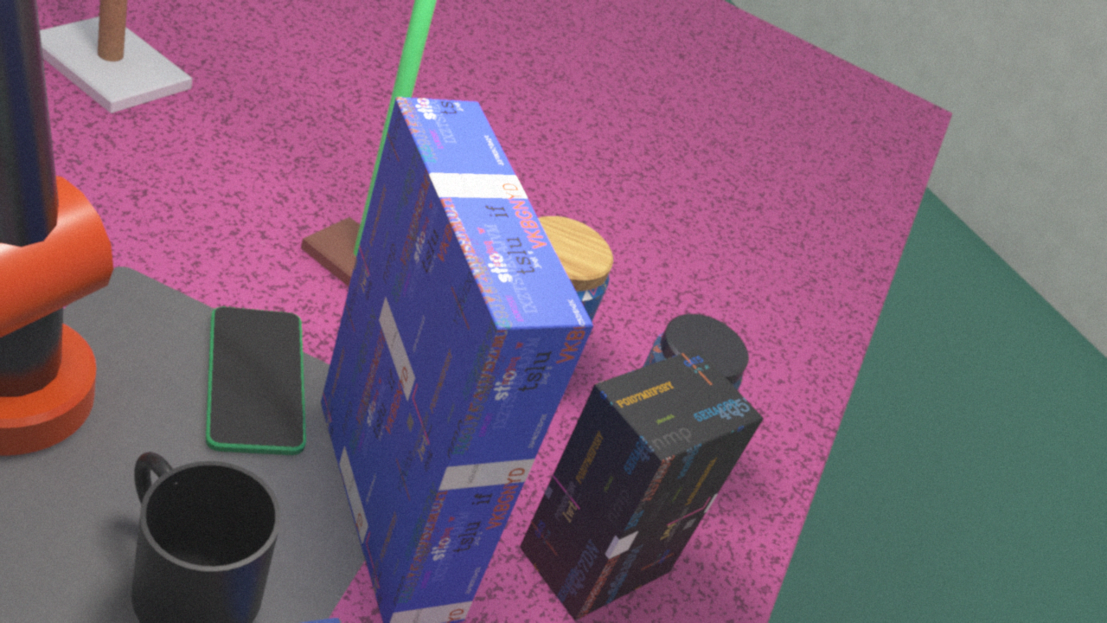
distance the mug at 201,533 and the box at 636,479
A: 27.9 centimeters
B: 42.9 centimeters
Answer: A: 27.9 centimeters
distance the spot at 546,311 and the phone at 255,382
A: 34.2 centimeters
B: 16.2 centimeters
C: 72.4 centimeters
Answer: A: 34.2 centimeters
distance the spot at 170,526 and the spot at 393,510
A: 13.9 centimeters
B: 56.9 centimeters
C: 115.3 centimeters
D: 28.1 centimeters
Answer: A: 13.9 centimeters
distance the spot at 143,51 and the spot at 76,216
A: 23.4 centimeters
B: 45.6 centimeters
C: 6.2 centimeters
D: 12.0 centimeters
Answer: B: 45.6 centimeters
